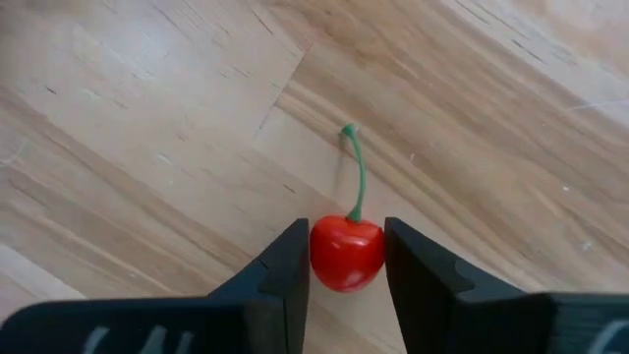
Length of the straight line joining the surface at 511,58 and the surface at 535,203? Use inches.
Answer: approximately 2.0 in
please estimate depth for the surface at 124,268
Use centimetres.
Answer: approximately 12.6 cm
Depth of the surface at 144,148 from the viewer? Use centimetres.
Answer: approximately 11.9 cm
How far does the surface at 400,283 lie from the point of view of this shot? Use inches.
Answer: approximately 3.4 in
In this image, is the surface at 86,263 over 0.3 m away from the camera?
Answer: no
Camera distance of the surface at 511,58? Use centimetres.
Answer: approximately 10.8 cm
